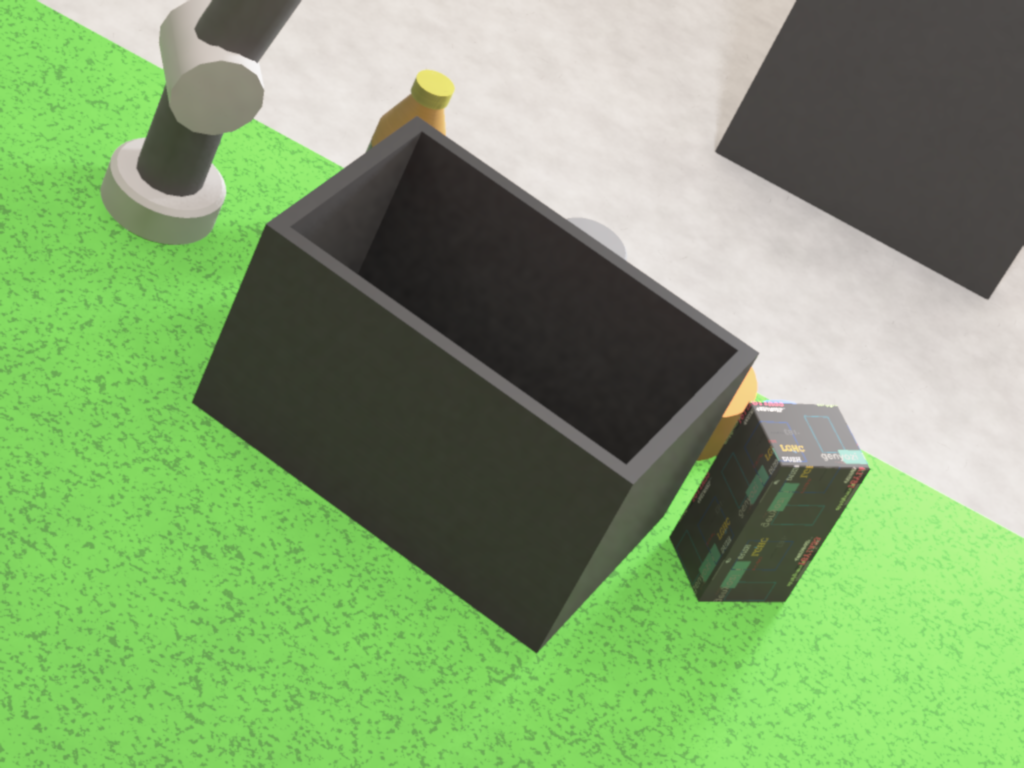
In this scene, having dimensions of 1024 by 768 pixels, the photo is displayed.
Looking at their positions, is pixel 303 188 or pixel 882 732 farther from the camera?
pixel 303 188

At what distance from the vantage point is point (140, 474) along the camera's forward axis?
1.890m

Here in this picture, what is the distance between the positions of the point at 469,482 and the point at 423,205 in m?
0.253

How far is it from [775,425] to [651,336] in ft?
0.360

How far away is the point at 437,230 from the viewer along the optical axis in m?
2.030

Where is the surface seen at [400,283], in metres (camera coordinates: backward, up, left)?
(-2.068, 0.074, 0.082)

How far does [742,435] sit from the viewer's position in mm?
1963

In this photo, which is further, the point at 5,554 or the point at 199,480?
the point at 199,480

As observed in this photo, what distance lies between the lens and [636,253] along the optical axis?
154.73 inches

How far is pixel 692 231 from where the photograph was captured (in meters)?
4.020

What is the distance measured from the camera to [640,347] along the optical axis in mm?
1988

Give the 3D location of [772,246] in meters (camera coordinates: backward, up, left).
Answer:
(-4.068, 0.199, -0.378)

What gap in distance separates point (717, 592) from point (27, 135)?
2.033 feet

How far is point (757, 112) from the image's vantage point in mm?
4127

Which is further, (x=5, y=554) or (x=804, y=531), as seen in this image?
(x=804, y=531)

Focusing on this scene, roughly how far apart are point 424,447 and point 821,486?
0.285 meters

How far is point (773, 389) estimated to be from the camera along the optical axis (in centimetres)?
382.0
